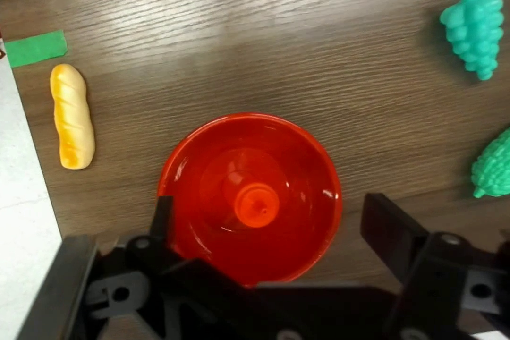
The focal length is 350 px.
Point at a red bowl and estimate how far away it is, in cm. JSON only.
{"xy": [305, 165], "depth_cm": 32.4}
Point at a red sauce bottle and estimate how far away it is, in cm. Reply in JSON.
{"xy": [256, 205], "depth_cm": 27.3}
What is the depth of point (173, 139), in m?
0.347
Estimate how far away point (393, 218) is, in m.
0.137
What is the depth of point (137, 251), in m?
0.110
